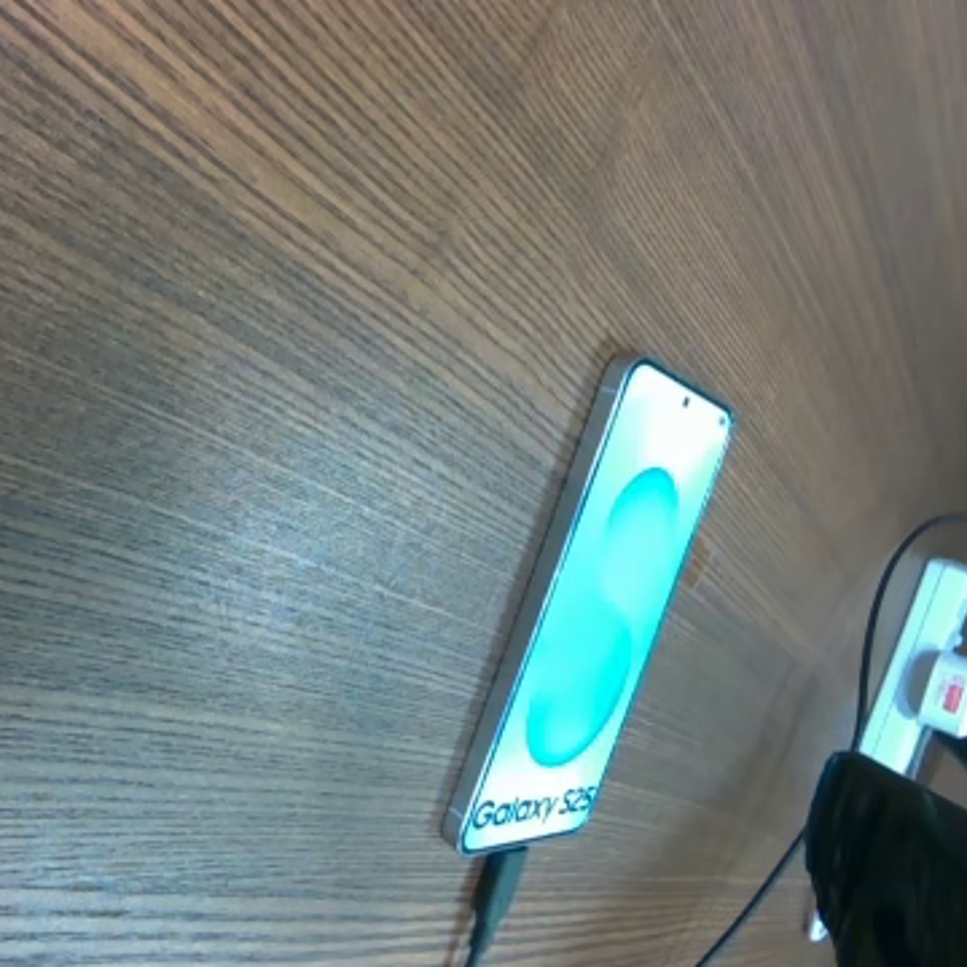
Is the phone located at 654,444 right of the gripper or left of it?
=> right
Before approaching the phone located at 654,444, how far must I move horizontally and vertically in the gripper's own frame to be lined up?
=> 0.072 meters right; 0.026 meters down
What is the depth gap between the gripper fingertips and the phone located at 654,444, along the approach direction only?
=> 0.157 meters
